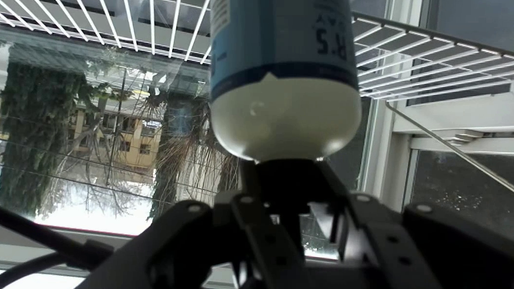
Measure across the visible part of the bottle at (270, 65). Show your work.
Physical size ≈ 6.1 cm
Edge pixels: (211, 65), (355, 65)
Size in the image = 355 - 211 = 144 px
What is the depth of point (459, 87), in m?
0.470
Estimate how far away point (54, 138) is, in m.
0.591
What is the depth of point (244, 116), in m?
0.143
